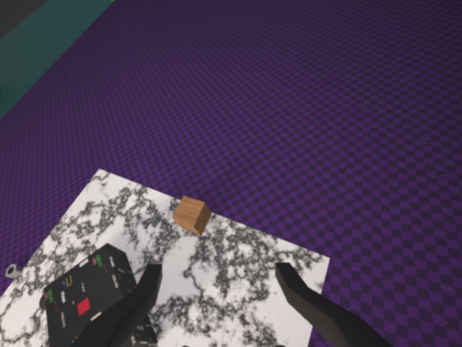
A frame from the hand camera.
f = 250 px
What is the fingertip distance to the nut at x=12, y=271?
About 44.1 cm
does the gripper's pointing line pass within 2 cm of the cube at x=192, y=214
No
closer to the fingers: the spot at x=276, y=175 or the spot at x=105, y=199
The spot at x=276, y=175
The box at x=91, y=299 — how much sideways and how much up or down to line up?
14.5 cm to the left and 11.7 cm down
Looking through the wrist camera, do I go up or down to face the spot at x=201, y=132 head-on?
Up
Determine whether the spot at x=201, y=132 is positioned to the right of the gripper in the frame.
No
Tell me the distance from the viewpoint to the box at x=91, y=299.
About 30.9 cm
